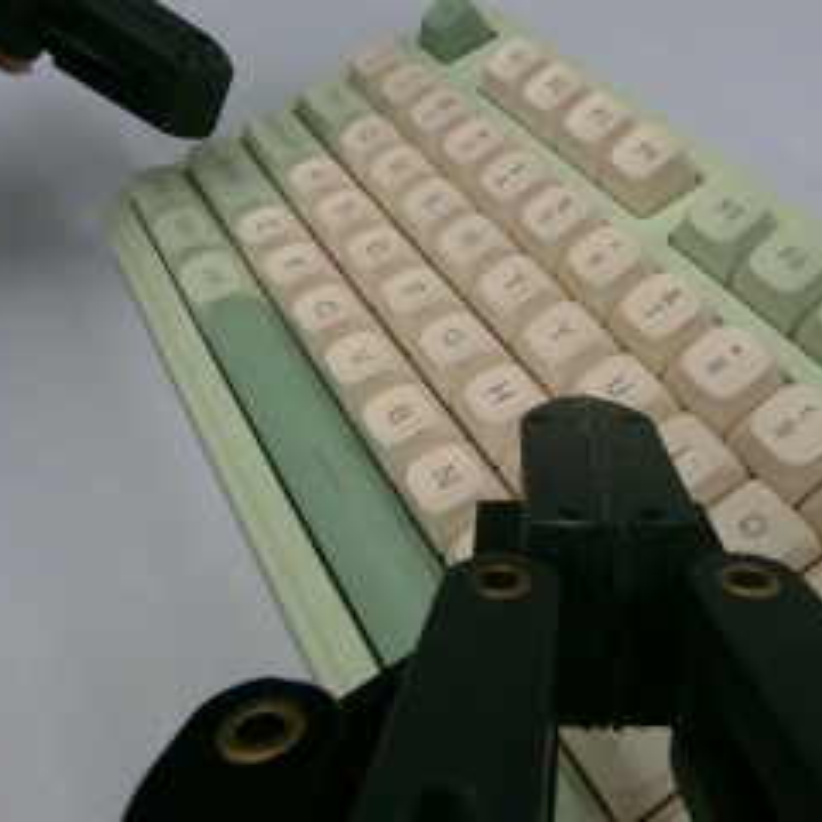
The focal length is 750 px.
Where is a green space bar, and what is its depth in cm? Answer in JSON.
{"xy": [368, 539], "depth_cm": 13.9}
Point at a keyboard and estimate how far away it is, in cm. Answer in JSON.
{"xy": [460, 248], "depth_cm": 17.6}
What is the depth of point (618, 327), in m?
0.16
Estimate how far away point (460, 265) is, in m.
0.17
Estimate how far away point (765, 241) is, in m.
0.15
